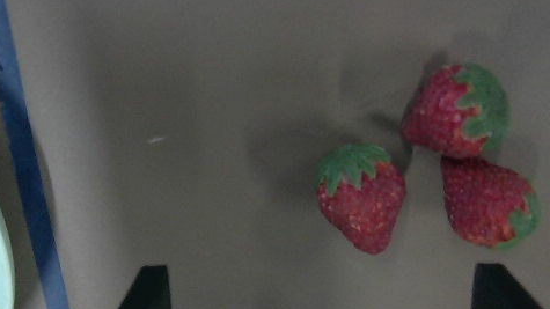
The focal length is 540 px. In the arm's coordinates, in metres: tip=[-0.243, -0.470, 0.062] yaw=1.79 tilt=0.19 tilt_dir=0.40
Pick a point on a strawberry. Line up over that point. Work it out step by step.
Strawberry: at (360, 185)
Going straight down, the gripper lands at: (308, 194)
Gap right in the picture ~ 0.016 m
Gap up in the picture ~ 0.017 m
Picture right, in the arm's axes = (cos(yaw), sin(yaw)) = (cos(1.79), sin(1.79)) = (-0.217, 0.976)
Picture up, in the arm's axes = (-sin(yaw), cos(yaw)) = (-0.976, -0.217)
Move = gap right * picture right + gap up * picture up = 0.016 * (-0.217, 0.976) + 0.017 * (-0.976, -0.217) = (-0.020, 0.012) m
Goal = tip + move = (-0.243, -0.470) + (-0.020, 0.012) = (-0.263, -0.458) m
Distance to move = sqrt((-0.020)**2 + 0.012**2) = 0.023 m
Already lined up (within 0.02 m)? 0.023 >= 0.02, so no
